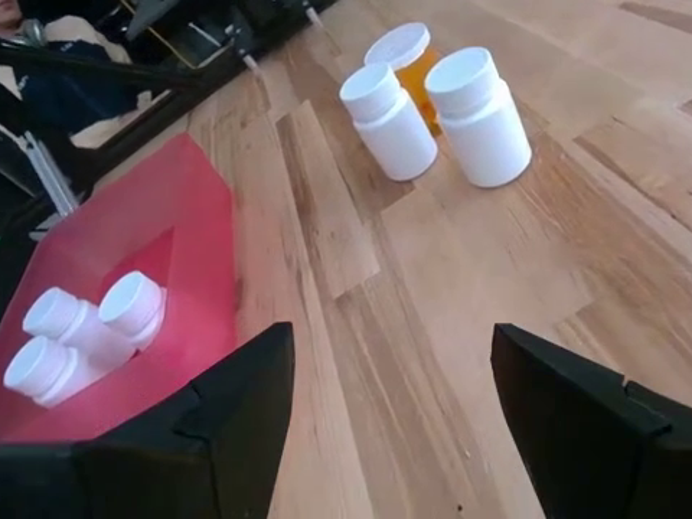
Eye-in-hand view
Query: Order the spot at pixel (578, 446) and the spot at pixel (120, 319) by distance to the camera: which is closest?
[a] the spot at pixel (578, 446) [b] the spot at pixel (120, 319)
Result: a
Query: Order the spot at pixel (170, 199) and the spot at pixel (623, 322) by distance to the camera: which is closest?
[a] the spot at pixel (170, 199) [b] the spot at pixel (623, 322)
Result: b
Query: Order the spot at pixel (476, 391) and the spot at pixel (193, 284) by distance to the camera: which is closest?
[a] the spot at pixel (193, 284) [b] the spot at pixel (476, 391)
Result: b
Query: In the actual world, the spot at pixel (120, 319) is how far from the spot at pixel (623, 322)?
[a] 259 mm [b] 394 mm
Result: a
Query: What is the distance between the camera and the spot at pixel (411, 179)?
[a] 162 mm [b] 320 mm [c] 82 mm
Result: b
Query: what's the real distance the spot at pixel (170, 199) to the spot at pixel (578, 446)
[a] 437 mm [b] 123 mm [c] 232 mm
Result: a
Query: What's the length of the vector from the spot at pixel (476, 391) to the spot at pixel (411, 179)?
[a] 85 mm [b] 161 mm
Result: b
